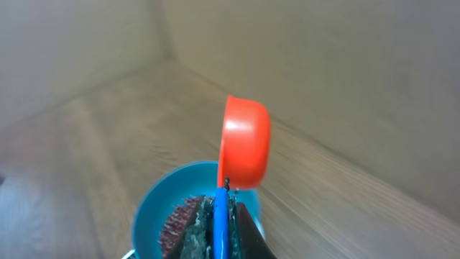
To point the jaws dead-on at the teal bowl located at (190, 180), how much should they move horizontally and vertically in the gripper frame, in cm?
Move 6.1 centimetres to the left and 16.1 centimetres down.
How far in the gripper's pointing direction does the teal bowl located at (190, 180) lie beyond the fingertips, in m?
Approx. 0.233 metres.
